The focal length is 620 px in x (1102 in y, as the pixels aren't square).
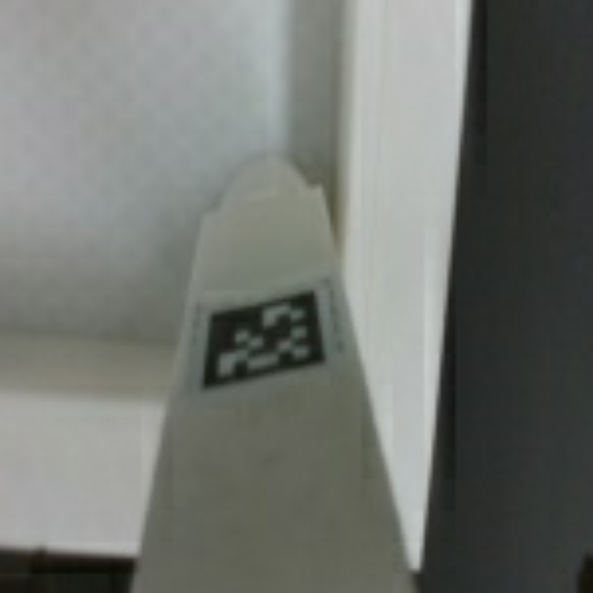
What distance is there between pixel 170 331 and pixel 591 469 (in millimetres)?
141

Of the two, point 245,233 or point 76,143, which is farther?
point 76,143

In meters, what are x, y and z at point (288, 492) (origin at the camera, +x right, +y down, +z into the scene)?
(-0.001, 0.014, 0.078)

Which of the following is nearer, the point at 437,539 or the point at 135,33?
the point at 135,33

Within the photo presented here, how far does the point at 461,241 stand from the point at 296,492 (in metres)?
0.13

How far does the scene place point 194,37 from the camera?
6.96 inches

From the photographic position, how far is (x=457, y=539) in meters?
0.21

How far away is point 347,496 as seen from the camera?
76mm

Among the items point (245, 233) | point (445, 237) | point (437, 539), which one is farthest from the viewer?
point (437, 539)

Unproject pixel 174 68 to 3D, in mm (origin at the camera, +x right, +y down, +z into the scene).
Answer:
(-35, -37, 178)

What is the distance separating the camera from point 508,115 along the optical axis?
0.19m

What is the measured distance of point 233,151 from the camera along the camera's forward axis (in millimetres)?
184

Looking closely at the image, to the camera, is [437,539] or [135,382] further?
[437,539]

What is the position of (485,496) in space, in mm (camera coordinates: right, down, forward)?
(63, 38, 211)

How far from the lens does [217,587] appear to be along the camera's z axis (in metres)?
0.07

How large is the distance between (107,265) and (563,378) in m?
0.15

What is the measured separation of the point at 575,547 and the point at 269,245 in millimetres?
140

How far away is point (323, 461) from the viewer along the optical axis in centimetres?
8.1

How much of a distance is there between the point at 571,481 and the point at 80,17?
176mm

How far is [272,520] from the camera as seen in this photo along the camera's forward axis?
0.245 feet

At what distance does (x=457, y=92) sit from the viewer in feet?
0.52

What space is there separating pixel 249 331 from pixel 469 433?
0.12 meters

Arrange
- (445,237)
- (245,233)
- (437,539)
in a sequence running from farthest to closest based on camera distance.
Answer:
(437,539), (445,237), (245,233)
